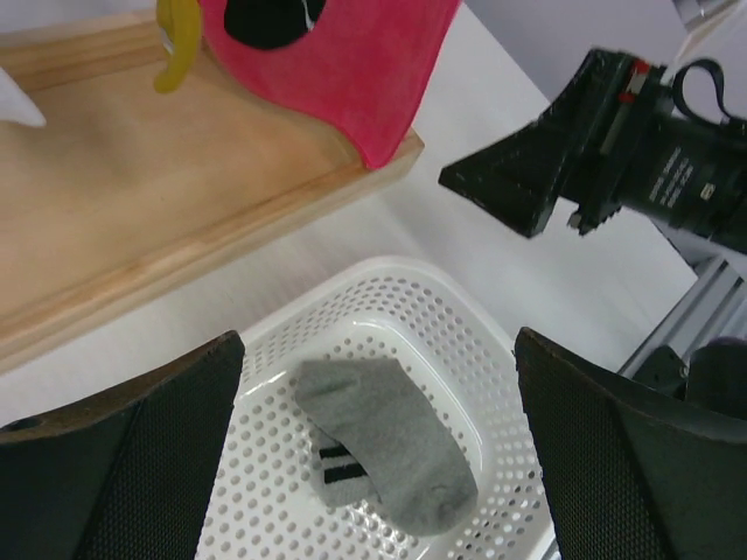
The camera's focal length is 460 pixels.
Q1. depth from camera for the sock near [367, 405]
[A] 153.9 cm
[B] 313.0 cm
[C] 75.7 cm
[D] 37.2 cm
A1. [D] 37.2 cm

Q2. Estimate how far the sock near [367, 405] sits to the left or right of the gripper tips. Report lengths in cm.
A2. left: 0.9 cm

